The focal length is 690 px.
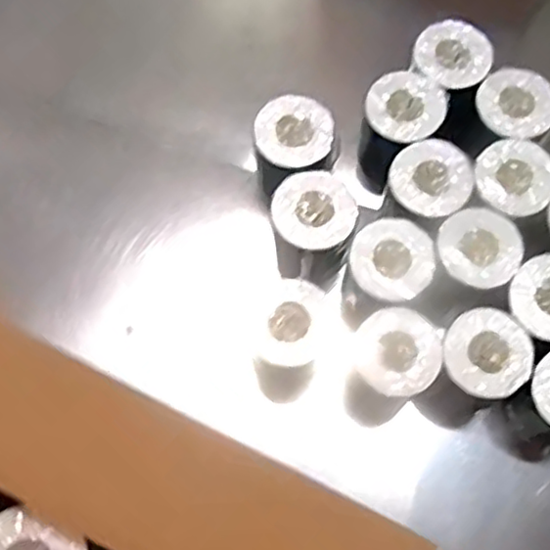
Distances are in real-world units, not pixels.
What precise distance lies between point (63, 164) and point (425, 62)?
46.9cm

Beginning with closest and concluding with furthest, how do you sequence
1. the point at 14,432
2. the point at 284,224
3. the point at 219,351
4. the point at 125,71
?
the point at 14,432 < the point at 284,224 < the point at 219,351 < the point at 125,71

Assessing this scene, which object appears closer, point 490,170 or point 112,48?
point 490,170

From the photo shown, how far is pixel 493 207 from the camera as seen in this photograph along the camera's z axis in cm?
75.7

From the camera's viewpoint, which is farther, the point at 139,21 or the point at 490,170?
the point at 139,21

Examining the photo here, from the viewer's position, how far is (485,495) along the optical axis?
2.475 ft

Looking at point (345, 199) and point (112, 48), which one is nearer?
point (345, 199)

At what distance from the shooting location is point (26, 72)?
102.5 centimetres

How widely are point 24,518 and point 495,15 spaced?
935 mm

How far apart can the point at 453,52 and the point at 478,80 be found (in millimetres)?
46

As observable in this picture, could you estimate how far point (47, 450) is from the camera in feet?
2.270

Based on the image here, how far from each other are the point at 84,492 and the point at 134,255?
28.9 cm

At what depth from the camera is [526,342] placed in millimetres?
707

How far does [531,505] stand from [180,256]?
50.3cm

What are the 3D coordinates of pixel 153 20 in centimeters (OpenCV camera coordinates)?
(-18.4, -38.6, 107.1)

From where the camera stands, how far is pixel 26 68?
102.6cm

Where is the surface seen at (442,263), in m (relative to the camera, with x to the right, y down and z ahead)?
(0.180, -0.012, 0.735)

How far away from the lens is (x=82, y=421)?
70.1 cm

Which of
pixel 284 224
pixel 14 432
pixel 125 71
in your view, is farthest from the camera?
pixel 125 71

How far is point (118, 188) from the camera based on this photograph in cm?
88.4

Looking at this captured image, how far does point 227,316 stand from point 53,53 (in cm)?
50.4

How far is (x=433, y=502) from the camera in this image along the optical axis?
0.765m

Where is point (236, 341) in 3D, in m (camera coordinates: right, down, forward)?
(-0.047, 0.082, 0.850)
